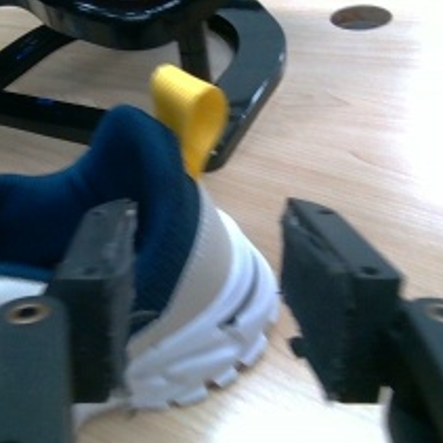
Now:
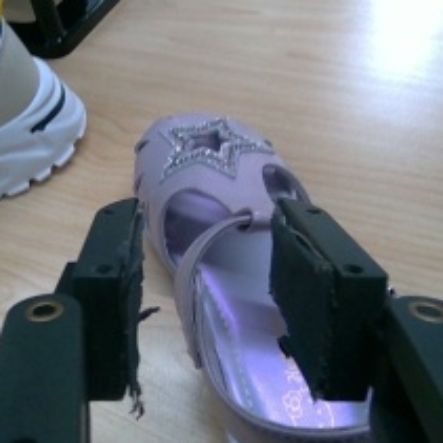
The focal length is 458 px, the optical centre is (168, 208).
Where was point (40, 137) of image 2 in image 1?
[230, 333]
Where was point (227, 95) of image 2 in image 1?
out of view
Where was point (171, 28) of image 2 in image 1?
[350, 137]
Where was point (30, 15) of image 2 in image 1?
hidden
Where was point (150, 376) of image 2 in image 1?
out of view
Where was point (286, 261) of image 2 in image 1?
on the gripper
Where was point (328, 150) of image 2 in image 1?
out of view
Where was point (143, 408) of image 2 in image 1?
out of view
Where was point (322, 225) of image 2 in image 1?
on the gripper
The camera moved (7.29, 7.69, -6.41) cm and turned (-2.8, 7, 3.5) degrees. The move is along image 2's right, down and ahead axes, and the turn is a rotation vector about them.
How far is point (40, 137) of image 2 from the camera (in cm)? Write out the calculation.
Match in image 1: (230, 333)
Lens distortion: small
Without the rotation = (230, 333) rotated by (2.8, -7, -3.5) degrees = (180, 306)
Parallax in y = 306 - 137 = 169 px
Pixels from centre = 306 - 208 = 98 px
Depth = (focal length * move down - pixels from centre * move ahead) / parallax = (458 * 7.69 - 98 * (-6.41)) / 169 = (3522.02 - (-628.18)) / 169 = 4150.2 / 169 = 24.6 cm
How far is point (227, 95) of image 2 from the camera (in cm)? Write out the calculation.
Match in image 1: out of view, so can't triangulate
Depth: about 29.2 cm
